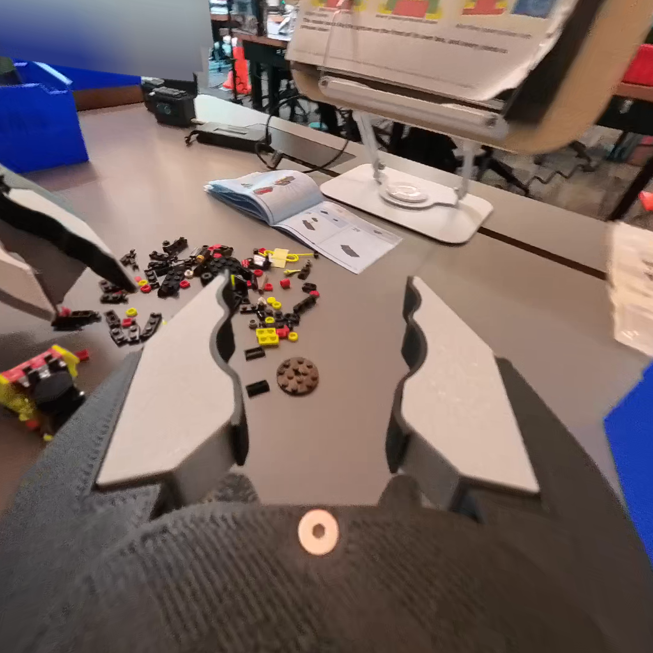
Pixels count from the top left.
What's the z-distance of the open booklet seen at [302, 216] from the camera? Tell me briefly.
Around 41.1 cm.
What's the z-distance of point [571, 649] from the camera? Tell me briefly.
Around 4.3 cm.
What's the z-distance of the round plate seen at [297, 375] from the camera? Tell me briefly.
Around 25.3 cm.
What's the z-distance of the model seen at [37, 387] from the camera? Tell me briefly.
Around 14.0 cm.
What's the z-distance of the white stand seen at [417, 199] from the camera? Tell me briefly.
Around 46.1 cm.
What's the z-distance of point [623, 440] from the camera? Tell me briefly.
Around 22.4 cm.
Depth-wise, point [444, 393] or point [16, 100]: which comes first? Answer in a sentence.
The nearer one is point [444, 393].
